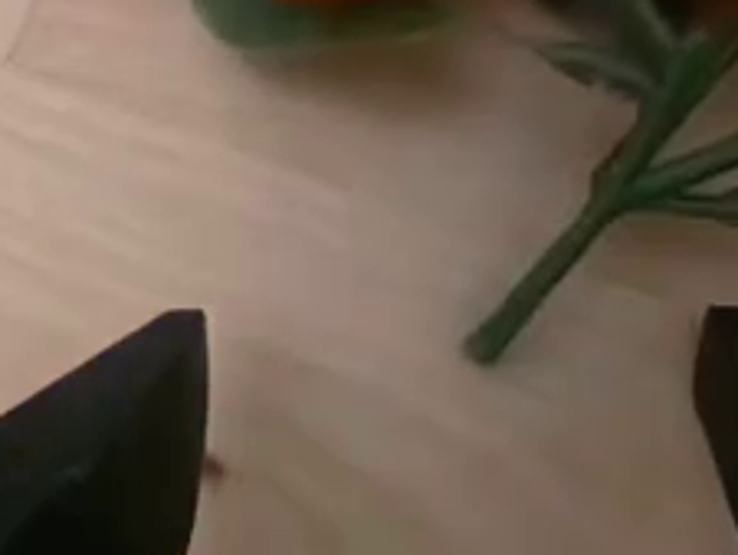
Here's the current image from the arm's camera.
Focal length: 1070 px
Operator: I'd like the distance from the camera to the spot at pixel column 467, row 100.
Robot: That's 120 mm.
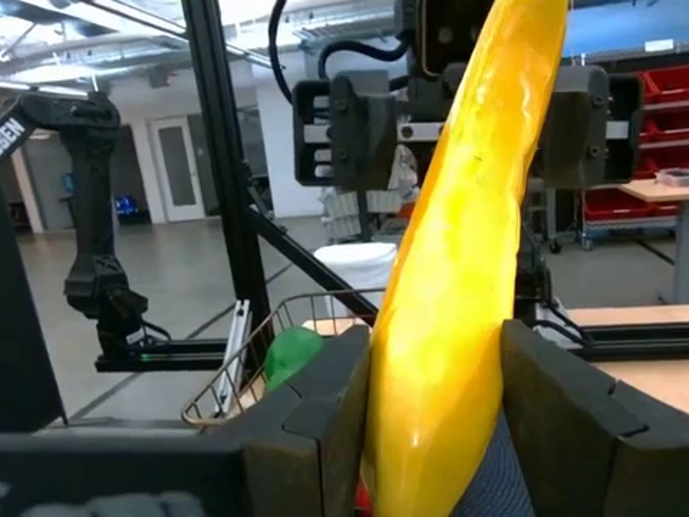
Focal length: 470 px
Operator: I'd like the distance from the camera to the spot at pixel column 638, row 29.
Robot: That's 3673 mm.
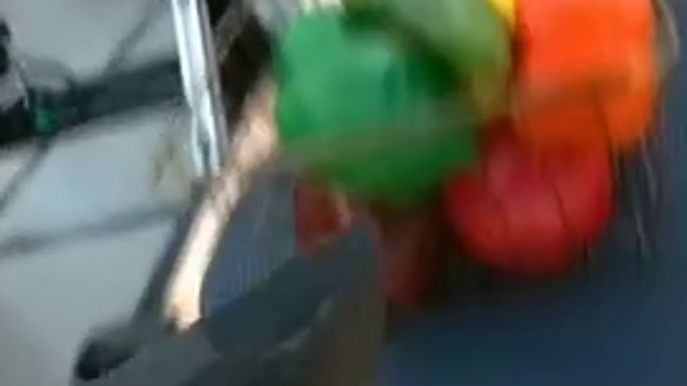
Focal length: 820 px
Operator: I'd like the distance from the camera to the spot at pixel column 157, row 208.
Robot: That's 2288 mm.
